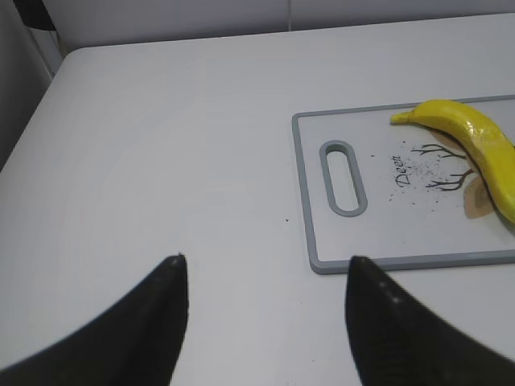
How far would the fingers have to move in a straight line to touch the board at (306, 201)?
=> Looks like 12.1 inches.
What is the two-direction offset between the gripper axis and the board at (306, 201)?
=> Move the gripper 1.8 inches to the right and 3.8 inches down.
